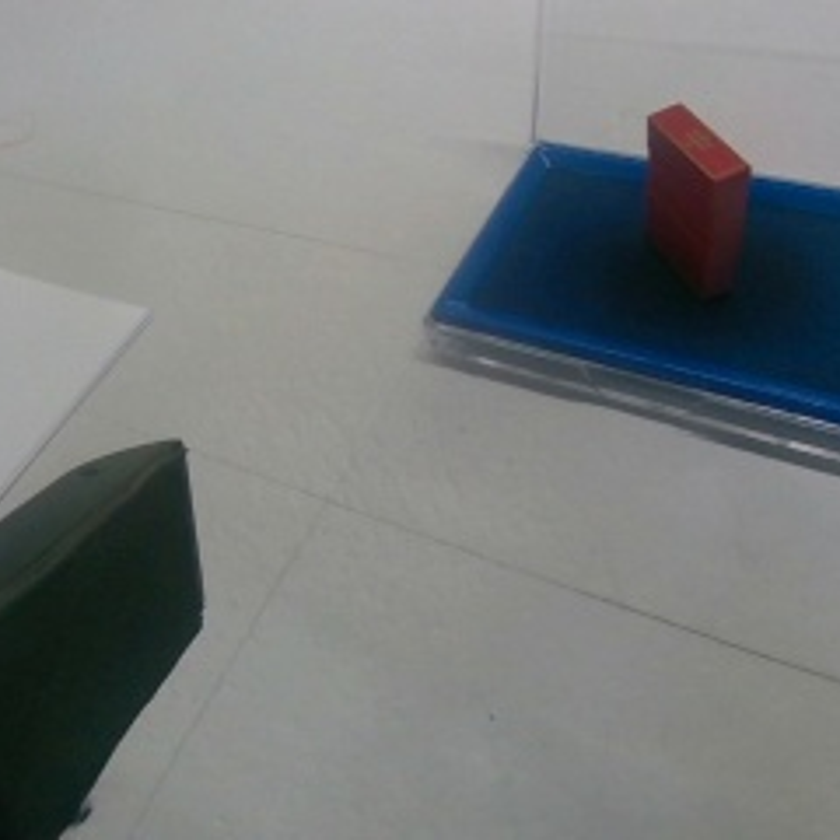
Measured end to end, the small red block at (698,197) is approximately 0.046 m.
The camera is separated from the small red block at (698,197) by 0.191 m.
